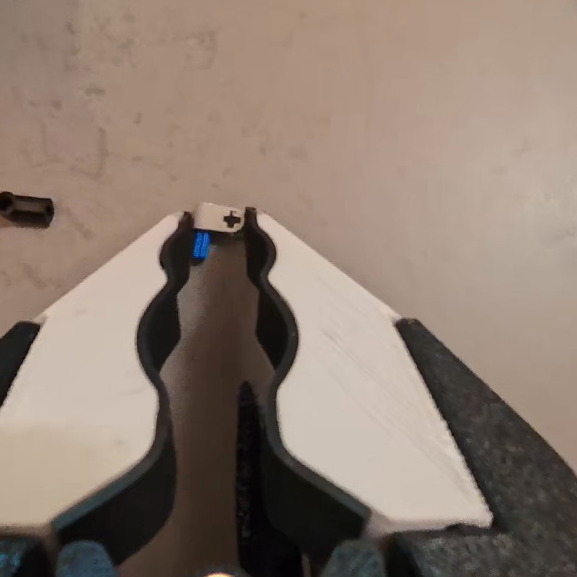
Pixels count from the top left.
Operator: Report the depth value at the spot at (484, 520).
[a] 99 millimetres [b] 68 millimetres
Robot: [b] 68 millimetres
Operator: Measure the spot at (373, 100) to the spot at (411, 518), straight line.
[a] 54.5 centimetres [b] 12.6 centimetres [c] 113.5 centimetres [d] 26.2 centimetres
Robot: [b] 12.6 centimetres
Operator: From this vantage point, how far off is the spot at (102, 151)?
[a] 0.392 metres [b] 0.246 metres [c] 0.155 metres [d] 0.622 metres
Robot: [c] 0.155 metres
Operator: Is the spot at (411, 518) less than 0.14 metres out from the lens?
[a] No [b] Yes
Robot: [b] Yes
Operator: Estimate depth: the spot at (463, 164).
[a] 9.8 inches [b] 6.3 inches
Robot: [b] 6.3 inches
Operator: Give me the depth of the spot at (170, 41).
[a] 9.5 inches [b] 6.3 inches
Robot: [b] 6.3 inches
